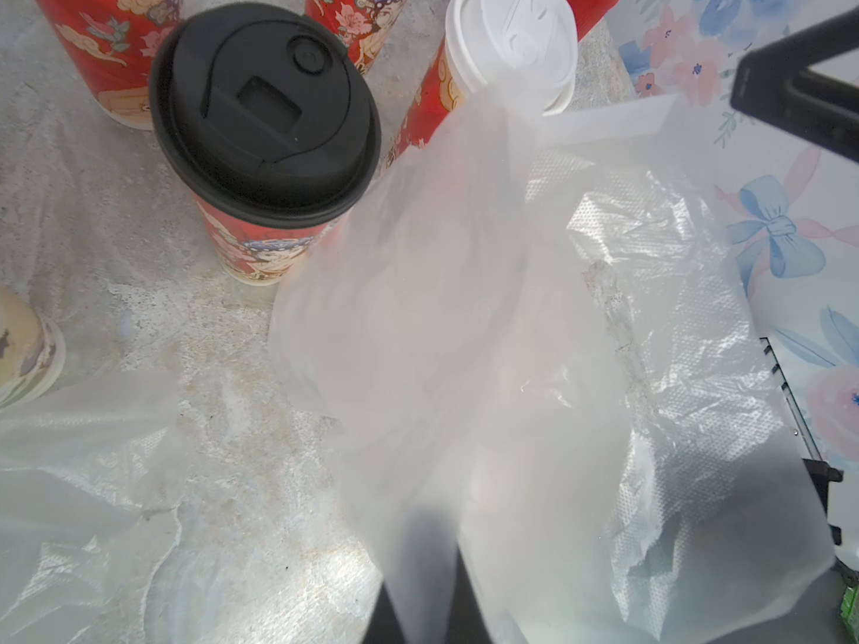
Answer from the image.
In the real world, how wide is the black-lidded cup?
80 millimetres
